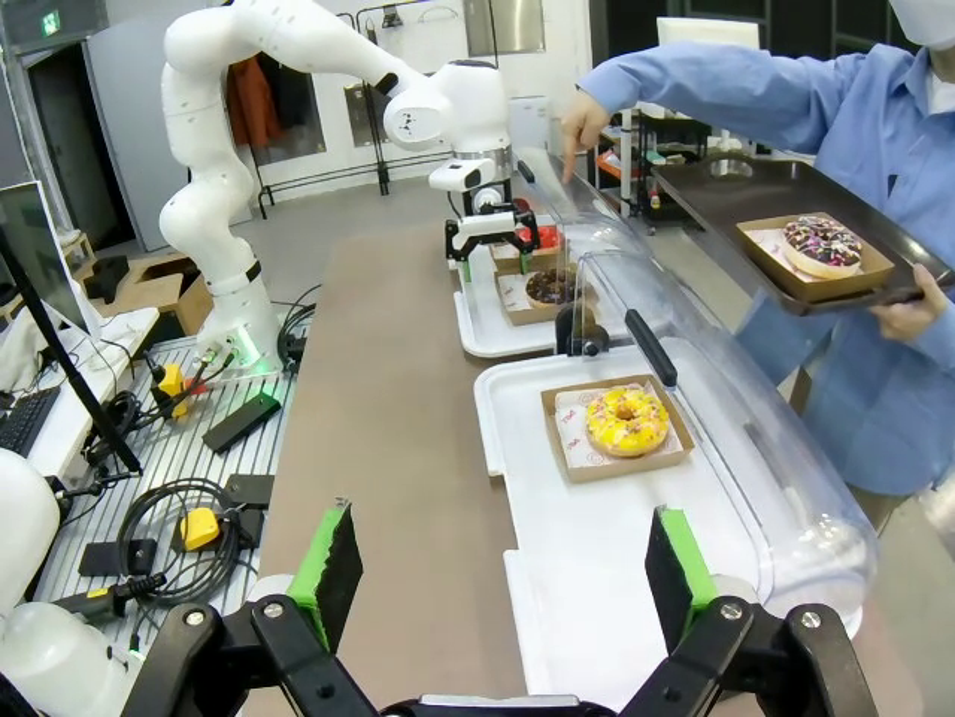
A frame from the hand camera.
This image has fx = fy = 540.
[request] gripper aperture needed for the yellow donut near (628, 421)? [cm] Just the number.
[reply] 9.2
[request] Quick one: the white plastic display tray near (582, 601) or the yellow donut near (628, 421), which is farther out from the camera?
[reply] yellow donut
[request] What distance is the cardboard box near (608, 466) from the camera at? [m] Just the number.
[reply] 0.550
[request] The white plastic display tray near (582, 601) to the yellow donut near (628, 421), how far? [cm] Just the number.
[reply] 21.0
